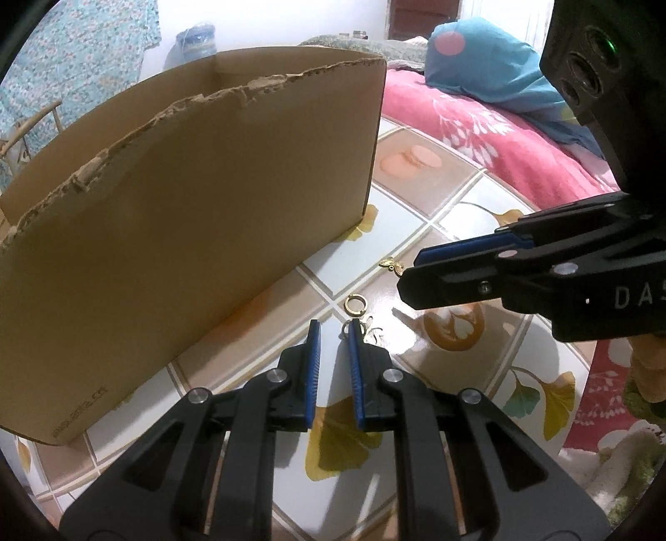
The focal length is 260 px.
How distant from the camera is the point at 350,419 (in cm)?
10.5

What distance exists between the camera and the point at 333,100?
91mm

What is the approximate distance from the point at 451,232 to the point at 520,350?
100 mm

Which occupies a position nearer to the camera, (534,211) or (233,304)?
(233,304)

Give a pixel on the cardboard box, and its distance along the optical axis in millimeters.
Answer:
(200, 217), 82 millimeters

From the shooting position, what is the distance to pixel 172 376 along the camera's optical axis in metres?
0.11

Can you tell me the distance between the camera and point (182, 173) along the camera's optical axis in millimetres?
66

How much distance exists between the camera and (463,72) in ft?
1.15

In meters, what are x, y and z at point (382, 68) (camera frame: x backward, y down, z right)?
(-0.097, -0.096, 0.023)

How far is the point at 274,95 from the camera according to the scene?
0.233 ft

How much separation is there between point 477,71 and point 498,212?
39.1 cm

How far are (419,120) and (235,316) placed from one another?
0.34 metres

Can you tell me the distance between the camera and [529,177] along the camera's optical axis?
0.759 ft

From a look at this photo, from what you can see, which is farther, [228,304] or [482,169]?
[482,169]

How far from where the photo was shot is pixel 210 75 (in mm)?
195

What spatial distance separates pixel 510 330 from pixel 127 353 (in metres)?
0.21

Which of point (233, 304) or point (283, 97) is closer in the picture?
point (283, 97)

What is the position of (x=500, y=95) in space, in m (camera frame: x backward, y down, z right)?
(-0.345, -0.337, 0.330)
